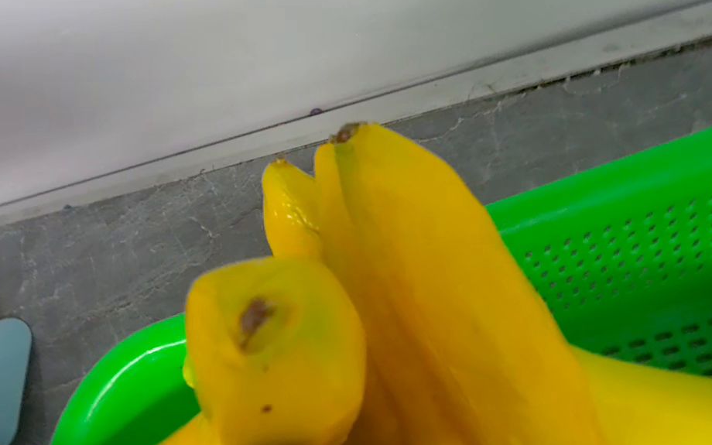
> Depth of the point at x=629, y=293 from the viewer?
Around 0.237 m.
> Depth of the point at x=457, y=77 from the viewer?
Around 0.341 m.
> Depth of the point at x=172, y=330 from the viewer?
Around 0.218 m.
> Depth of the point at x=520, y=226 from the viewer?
Around 0.193 m.
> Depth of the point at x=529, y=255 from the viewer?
Around 0.203 m.
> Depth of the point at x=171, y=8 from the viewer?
Around 0.275 m.
